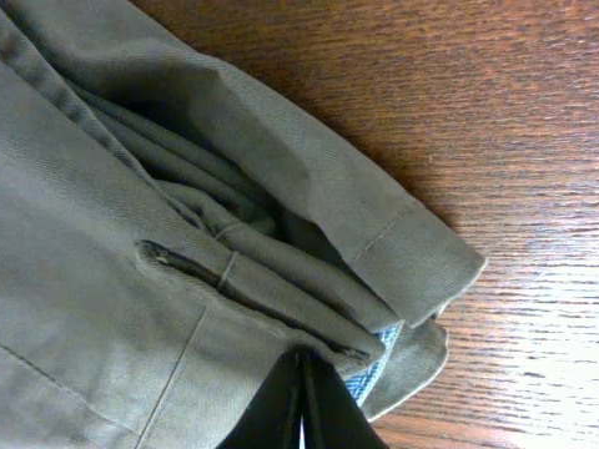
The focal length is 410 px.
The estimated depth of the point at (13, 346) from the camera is 14.8cm.
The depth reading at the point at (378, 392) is 11.3cm.
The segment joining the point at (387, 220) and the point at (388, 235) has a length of 0.4cm.
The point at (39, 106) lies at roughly 10.9cm from the camera.
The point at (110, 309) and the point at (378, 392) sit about 8.6cm from each other.
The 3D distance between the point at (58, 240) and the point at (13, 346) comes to 5.6cm.
